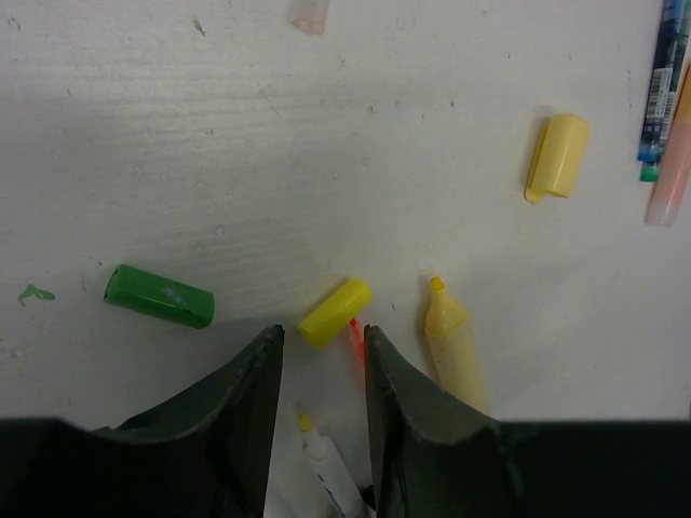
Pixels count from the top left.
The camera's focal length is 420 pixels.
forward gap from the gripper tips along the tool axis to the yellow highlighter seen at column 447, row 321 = 30 mm
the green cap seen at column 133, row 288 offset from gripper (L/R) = Left 56 mm
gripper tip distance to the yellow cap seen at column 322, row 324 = 11 mm
